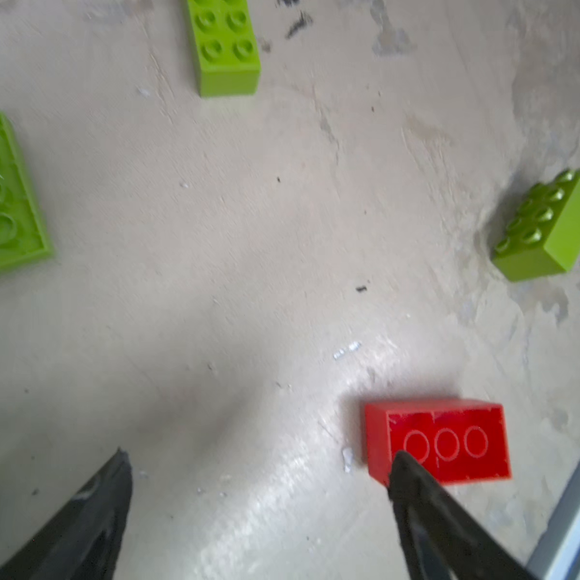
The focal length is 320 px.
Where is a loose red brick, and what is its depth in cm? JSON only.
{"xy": [447, 442], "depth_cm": 15.2}
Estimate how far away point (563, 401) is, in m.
0.19
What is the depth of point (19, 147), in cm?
15.6
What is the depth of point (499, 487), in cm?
17.6
